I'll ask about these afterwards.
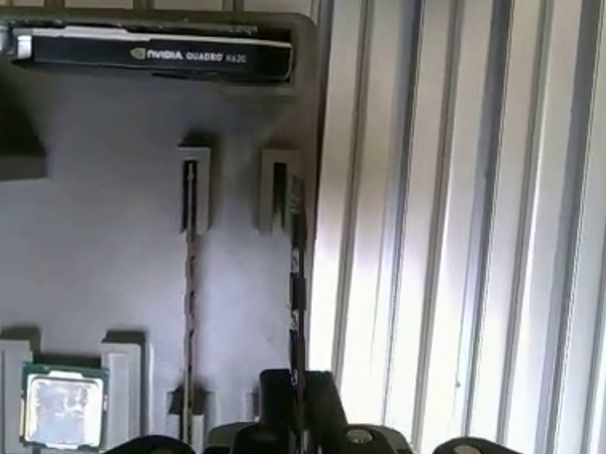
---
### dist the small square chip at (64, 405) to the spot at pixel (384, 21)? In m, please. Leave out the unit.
0.22

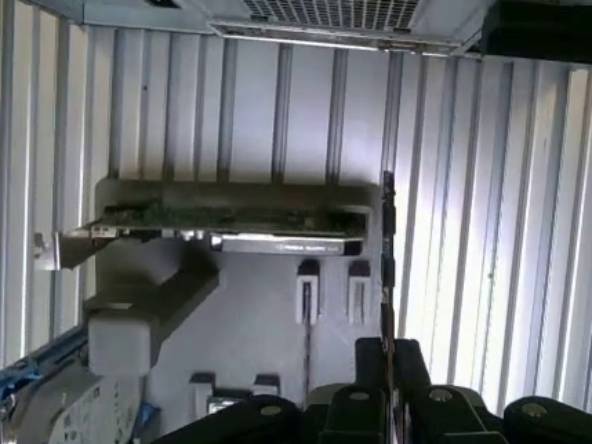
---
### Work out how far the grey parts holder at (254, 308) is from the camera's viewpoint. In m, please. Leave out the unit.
0.40

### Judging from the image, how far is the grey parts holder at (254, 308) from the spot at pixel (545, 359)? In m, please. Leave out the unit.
0.22

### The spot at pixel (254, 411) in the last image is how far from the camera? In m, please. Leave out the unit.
0.11

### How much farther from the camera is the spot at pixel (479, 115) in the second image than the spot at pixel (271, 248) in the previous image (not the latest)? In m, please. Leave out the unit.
0.09

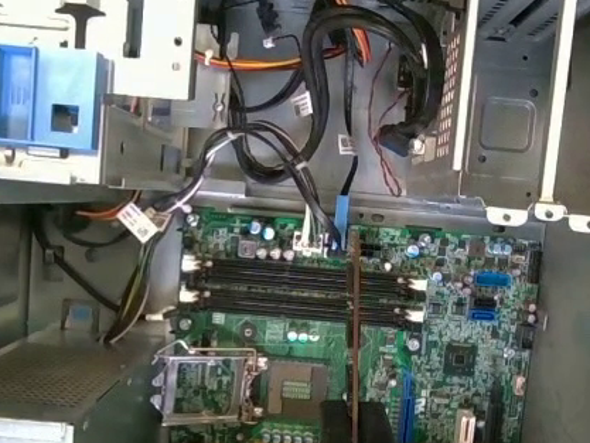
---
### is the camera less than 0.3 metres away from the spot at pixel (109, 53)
Yes.

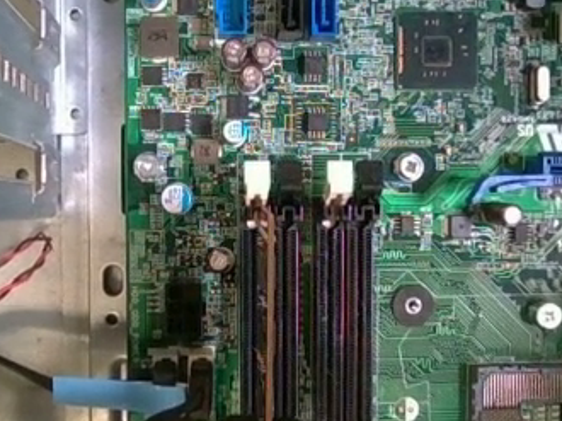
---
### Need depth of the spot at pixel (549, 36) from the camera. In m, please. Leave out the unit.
0.20

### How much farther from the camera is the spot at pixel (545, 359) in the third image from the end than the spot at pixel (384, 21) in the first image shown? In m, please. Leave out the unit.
0.12

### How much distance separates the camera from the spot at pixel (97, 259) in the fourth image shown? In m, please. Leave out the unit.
0.19

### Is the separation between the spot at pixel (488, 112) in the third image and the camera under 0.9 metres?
Yes.

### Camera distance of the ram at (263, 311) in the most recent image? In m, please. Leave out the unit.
0.18

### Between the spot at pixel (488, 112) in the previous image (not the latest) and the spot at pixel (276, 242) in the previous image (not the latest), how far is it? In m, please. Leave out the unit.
0.17

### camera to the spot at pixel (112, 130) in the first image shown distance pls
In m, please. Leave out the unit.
0.26

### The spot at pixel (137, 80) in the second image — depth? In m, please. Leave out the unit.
0.39

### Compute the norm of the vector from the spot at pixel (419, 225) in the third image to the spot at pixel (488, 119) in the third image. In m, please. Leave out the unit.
0.09

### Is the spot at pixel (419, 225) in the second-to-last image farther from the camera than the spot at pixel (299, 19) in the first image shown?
Yes.

